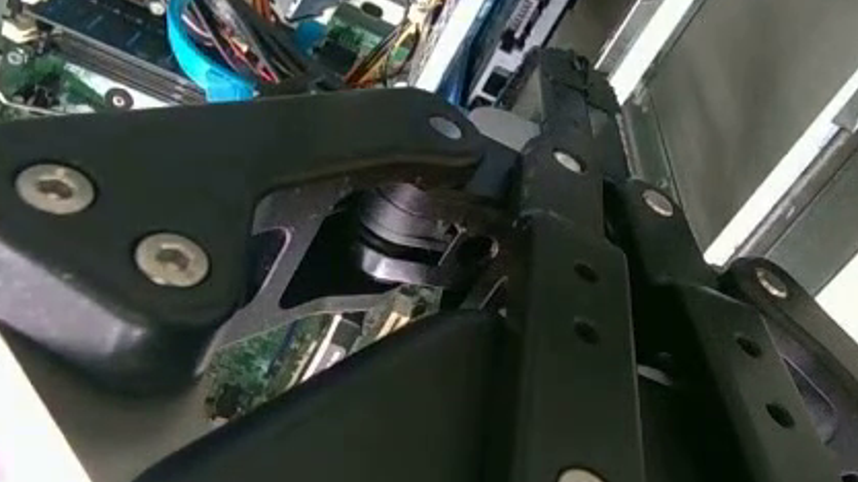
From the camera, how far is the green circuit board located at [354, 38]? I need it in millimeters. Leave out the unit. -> 333
